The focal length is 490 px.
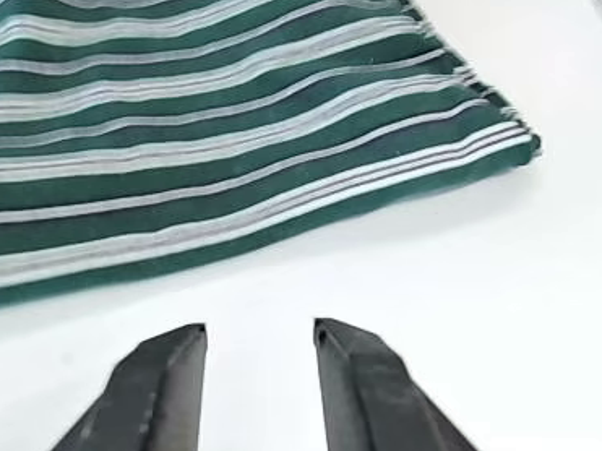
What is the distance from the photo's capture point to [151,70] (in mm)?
225

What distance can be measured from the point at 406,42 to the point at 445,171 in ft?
0.25

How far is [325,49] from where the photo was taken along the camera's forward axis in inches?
9.57

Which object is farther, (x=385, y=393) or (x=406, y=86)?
(x=406, y=86)

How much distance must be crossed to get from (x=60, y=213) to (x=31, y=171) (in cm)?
2.2

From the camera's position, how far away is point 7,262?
165 millimetres

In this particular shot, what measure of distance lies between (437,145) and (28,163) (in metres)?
0.17

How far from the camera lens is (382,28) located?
25.5 centimetres

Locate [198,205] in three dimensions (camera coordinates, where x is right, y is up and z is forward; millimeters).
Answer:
(-40, 8, 191)

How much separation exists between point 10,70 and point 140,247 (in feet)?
0.33

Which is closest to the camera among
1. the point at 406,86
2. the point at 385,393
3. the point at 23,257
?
the point at 385,393

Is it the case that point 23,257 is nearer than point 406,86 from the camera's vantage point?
Yes

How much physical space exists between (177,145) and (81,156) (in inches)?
1.47

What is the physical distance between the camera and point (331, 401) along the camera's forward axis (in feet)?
0.25

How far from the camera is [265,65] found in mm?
234

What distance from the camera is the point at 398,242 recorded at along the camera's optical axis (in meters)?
0.20

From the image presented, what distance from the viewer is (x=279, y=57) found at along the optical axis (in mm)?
238

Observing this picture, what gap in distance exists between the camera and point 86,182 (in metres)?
0.19

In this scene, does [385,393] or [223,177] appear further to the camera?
[223,177]

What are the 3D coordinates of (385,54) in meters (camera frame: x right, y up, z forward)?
(0.040, 0.081, 0.248)

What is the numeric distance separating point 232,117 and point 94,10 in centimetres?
8.9

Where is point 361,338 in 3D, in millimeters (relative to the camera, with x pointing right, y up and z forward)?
(10, -19, 81)

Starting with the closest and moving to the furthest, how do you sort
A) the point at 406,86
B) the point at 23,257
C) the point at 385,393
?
the point at 385,393
the point at 23,257
the point at 406,86
